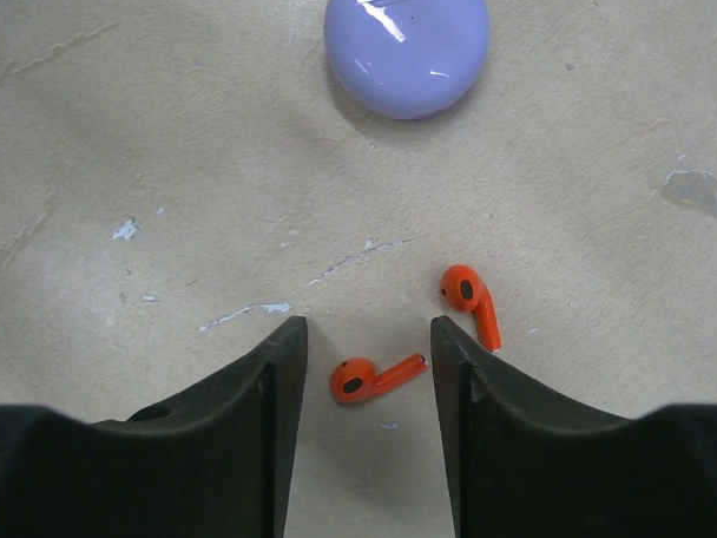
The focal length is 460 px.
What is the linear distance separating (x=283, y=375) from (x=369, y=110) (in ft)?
0.297

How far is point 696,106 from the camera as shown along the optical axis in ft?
0.514

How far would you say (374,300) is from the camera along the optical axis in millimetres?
155

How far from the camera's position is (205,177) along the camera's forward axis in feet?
0.494

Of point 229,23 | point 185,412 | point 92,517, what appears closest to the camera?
point 92,517

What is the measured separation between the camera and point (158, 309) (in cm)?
15.2

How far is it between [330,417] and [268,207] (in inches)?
2.87

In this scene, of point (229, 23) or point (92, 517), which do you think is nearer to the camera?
point (92, 517)

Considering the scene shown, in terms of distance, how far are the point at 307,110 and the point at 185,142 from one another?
0.132ft

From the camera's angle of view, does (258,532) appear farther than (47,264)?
No

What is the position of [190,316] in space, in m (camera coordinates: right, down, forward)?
(-0.055, 0.016, 0.152)

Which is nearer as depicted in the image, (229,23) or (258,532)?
(258,532)

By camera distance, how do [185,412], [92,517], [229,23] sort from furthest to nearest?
[229,23]
[185,412]
[92,517]

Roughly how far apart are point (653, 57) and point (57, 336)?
22.0 cm

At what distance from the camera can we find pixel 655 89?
15.6cm

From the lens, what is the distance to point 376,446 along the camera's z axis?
0.157m

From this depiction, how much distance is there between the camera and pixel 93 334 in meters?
0.151

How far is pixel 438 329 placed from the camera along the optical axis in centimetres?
13.2

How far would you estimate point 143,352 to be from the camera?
0.152m

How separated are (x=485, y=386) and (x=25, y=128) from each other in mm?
157

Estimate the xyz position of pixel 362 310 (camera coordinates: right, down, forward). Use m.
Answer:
(0.001, 0.014, 0.155)

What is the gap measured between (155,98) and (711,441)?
0.531 ft

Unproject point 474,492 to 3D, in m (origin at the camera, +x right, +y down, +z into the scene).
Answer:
(0.022, 0.043, 0.087)
